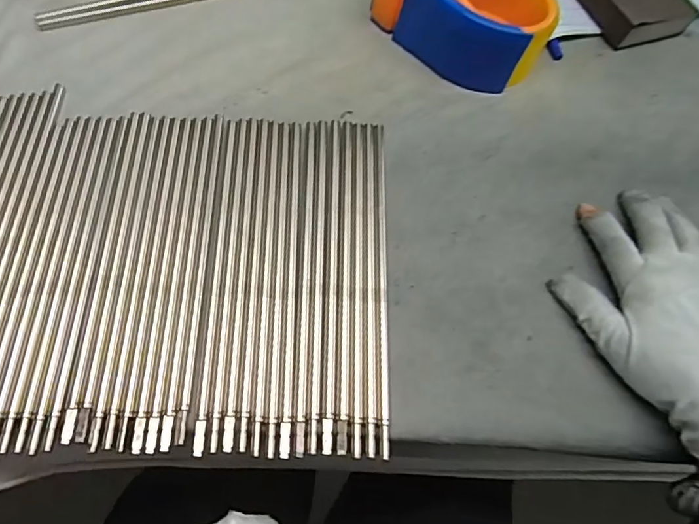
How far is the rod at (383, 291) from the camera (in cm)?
34.1
